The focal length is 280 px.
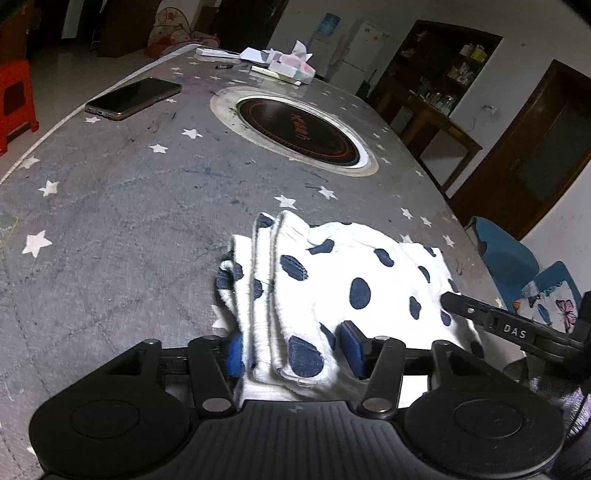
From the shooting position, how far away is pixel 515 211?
1822 millimetres

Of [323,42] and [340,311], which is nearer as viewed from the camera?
[340,311]

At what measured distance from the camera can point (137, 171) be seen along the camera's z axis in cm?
21.9

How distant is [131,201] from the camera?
19.5 centimetres

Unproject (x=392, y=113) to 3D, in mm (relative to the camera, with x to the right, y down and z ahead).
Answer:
(1485, -2294, 3684)

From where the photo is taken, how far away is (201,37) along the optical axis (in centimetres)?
249.0

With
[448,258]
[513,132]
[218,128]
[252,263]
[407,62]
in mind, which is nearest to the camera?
[252,263]

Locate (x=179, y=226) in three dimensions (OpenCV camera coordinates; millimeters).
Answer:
(-92, -26, 200)

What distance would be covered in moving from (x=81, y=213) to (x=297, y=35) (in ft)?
16.147

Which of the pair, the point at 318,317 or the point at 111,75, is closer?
the point at 318,317

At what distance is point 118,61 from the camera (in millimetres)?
2061

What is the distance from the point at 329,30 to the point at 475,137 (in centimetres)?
312.0

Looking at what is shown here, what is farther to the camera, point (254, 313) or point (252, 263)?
point (252, 263)

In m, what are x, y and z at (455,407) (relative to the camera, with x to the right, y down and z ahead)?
(0.040, 0.037, 0.053)

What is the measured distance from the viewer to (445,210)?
1.615 feet

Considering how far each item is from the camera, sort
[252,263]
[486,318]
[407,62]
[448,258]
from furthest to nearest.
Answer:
1. [407,62]
2. [448,258]
3. [486,318]
4. [252,263]

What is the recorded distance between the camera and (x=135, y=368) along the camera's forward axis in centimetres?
7.4

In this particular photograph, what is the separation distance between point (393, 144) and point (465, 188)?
2.050m

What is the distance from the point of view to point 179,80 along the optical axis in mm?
406

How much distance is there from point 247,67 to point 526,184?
95.54 inches

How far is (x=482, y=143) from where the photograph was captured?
1.995 meters

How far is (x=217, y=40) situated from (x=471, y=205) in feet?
11.046

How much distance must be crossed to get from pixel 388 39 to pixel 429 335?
16.644 ft
